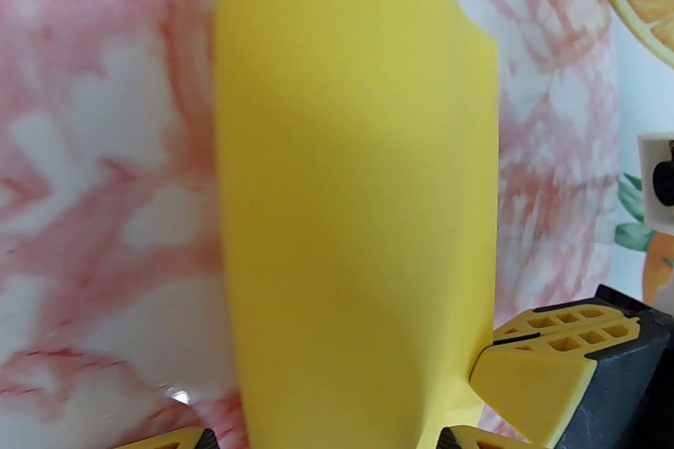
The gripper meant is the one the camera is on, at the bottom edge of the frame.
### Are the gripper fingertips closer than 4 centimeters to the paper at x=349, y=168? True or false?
false

